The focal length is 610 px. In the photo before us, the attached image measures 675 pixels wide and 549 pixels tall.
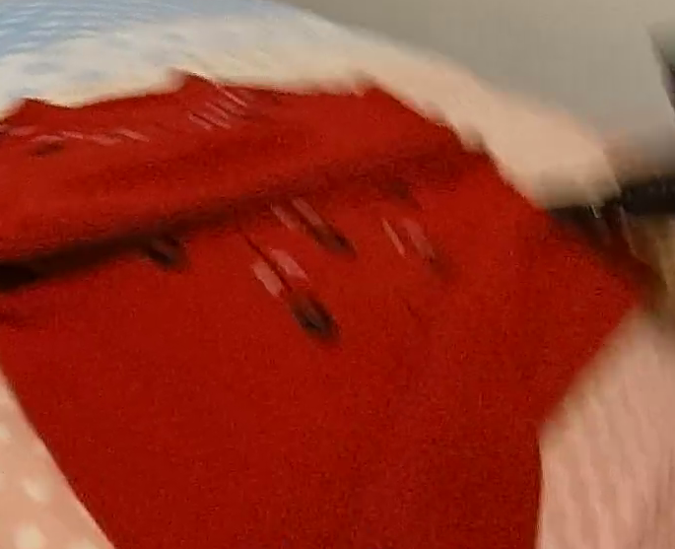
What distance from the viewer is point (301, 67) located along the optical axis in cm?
61.5

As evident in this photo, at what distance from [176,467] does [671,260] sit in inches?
14.99

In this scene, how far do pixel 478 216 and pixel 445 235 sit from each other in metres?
0.042

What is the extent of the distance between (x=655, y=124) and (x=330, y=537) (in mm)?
1419

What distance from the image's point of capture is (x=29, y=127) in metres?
0.380

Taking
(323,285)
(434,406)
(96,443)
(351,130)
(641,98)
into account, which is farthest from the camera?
(641,98)

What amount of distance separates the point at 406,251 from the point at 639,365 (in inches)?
5.87

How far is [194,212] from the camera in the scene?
29.9 cm

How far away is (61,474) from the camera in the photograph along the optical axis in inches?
6.70

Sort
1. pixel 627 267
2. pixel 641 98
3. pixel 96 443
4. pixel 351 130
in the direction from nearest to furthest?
pixel 96 443 → pixel 627 267 → pixel 351 130 → pixel 641 98

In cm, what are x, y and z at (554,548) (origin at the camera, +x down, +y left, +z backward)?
(9.6, -8.8, -20.2)

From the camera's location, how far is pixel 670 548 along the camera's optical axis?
23.4 centimetres

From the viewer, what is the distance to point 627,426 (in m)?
0.270

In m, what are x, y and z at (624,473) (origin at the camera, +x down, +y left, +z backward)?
(0.081, -0.138, -0.246)

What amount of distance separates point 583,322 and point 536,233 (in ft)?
0.245

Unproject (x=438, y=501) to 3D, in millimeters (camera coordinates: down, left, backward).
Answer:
(75, -37, -195)

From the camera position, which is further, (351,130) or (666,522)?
(351,130)

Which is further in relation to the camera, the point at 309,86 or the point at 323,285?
the point at 309,86

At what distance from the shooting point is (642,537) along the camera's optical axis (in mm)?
225

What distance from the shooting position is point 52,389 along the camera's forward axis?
195 millimetres

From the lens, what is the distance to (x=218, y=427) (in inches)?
7.92

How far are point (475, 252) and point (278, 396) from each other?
16.5cm

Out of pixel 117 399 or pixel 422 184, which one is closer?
pixel 117 399
